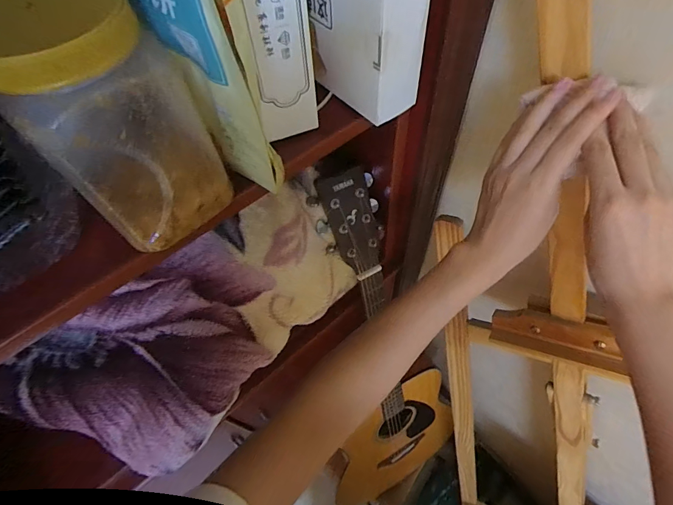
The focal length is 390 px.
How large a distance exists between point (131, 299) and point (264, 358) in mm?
199

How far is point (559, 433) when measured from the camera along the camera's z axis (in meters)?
0.586

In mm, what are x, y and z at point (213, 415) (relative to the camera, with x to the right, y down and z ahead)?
(-170, 228, 556)

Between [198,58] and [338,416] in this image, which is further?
[338,416]

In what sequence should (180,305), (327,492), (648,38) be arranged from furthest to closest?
(327,492) → (180,305) → (648,38)

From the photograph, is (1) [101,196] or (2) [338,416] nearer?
(1) [101,196]

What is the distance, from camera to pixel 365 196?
570 millimetres

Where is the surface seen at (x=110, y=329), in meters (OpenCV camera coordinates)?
(-0.292, 0.100, 0.530)

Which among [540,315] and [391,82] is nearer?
[391,82]

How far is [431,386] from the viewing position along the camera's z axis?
36.81 inches

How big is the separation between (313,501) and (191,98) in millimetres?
1046

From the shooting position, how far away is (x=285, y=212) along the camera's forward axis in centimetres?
52.0

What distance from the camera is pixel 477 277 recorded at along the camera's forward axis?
328 millimetres

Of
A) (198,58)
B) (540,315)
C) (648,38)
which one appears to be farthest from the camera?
(540,315)

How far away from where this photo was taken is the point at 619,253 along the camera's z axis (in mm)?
258

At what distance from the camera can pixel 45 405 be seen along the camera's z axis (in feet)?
1.632

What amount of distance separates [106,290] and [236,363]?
25.1 centimetres

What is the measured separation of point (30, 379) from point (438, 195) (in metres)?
0.592

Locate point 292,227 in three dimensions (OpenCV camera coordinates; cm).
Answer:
(-5.7, -3.4, 52.6)

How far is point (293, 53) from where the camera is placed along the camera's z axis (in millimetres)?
322

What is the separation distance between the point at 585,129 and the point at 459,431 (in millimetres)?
684

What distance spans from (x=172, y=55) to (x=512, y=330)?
0.470 meters

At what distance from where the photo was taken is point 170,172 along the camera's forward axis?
0.295 meters
